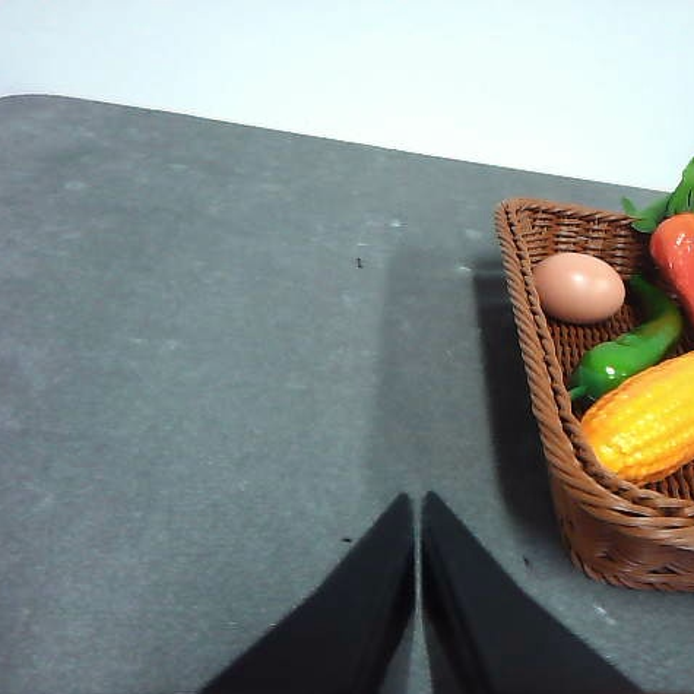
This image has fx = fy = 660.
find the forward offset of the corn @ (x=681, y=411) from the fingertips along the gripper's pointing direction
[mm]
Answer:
Approximately 159 mm
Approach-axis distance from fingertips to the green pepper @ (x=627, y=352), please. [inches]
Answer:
Approximately 9 in
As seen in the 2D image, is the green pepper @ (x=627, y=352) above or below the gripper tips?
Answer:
Above
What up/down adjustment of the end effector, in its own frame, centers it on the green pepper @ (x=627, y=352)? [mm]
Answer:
Down 52 mm
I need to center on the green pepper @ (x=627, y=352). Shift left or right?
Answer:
Right
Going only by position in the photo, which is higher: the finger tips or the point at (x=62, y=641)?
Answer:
The finger tips
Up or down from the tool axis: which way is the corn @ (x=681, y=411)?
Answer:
Down
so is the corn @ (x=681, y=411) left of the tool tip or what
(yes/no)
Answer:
No
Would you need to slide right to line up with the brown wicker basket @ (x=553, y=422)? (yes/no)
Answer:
Yes
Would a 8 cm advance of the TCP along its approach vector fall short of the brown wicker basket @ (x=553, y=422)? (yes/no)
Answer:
Yes
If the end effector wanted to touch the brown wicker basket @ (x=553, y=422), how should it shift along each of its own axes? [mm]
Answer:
Right 49 mm / down 40 mm / forward 117 mm
